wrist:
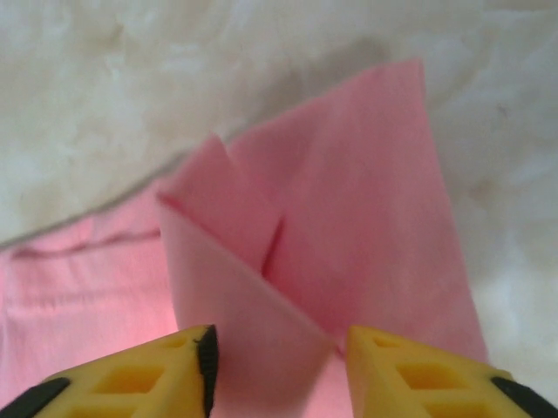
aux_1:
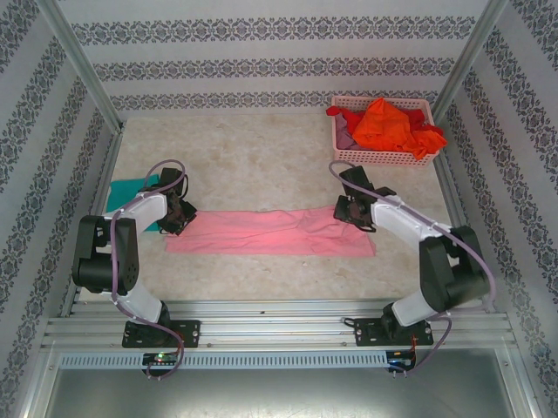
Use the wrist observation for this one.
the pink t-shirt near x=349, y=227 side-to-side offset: Right 2.5 cm.
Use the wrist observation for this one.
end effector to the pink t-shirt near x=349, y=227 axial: 4.1 cm.
